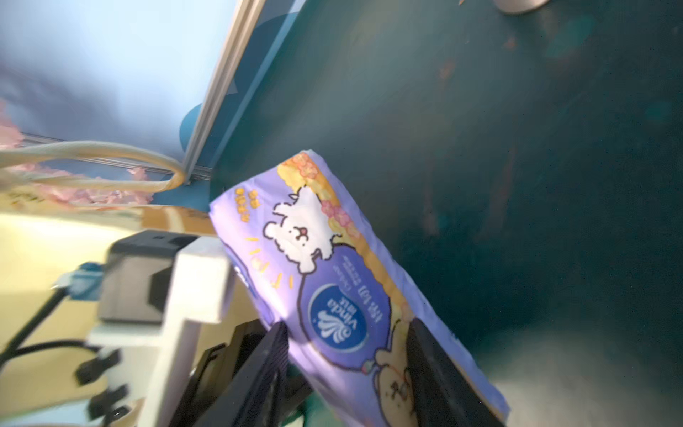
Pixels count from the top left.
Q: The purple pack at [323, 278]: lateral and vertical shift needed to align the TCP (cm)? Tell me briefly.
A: 1.1 cm left and 2.7 cm up.
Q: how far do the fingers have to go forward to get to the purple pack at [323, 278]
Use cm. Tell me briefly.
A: About 0.5 cm along the axis.
